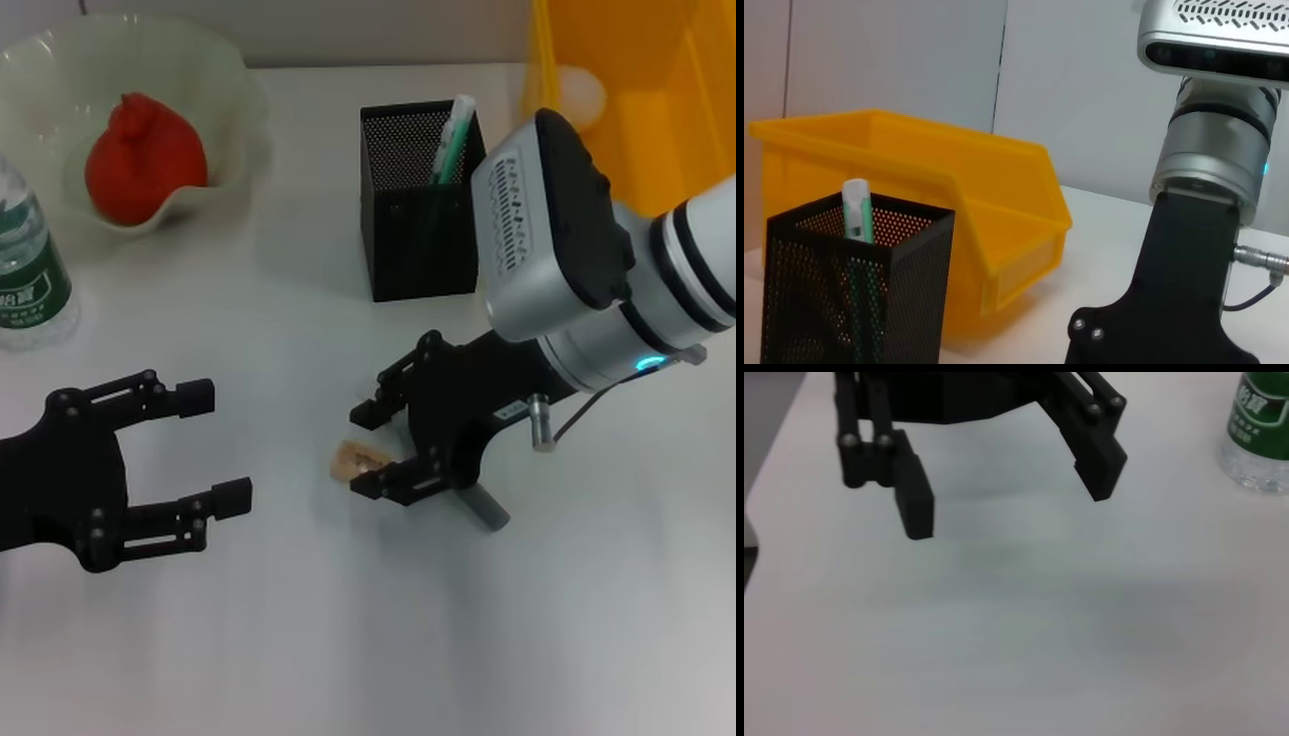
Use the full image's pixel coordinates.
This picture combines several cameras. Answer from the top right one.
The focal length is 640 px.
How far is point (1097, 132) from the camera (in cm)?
89.4
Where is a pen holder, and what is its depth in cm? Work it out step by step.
Position in the image: (849, 296)
Opposite edges: (764, 277), (946, 286)
Span in the image = sqrt((946 - 764)**2 + (286 - 277)**2) = 182 px
True span ~ 9.5 cm
Distance from the camera = focal length * true span / span in the image = 640 * 9.5 / 182 = 33.4 cm
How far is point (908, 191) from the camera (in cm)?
43.7
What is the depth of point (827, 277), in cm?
31.9
